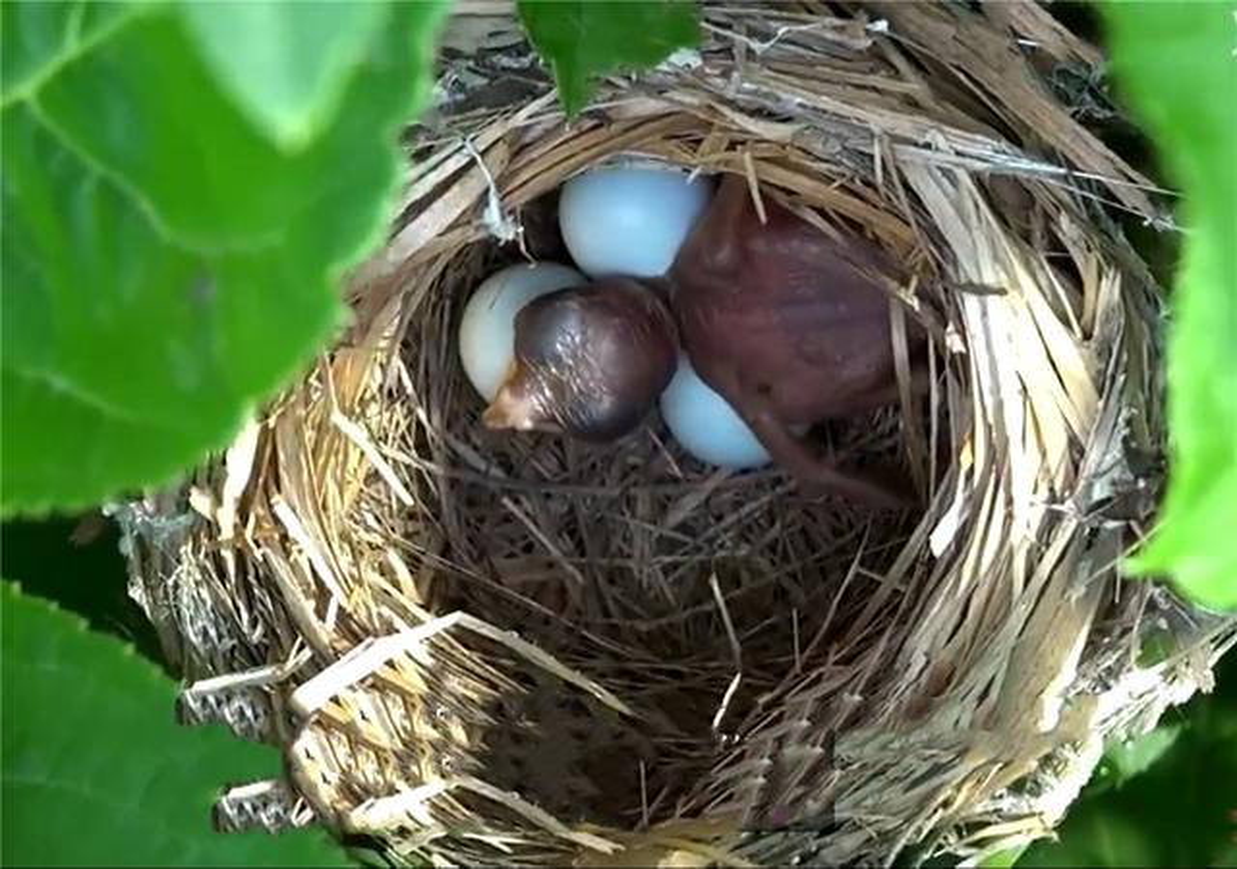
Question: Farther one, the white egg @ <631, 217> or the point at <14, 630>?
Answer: the white egg @ <631, 217>

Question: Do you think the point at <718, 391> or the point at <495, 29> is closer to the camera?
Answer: the point at <495, 29>

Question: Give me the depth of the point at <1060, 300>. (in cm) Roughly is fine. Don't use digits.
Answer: twenty-nine centimetres

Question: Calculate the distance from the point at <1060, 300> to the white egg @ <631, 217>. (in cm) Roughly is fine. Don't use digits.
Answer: six centimetres

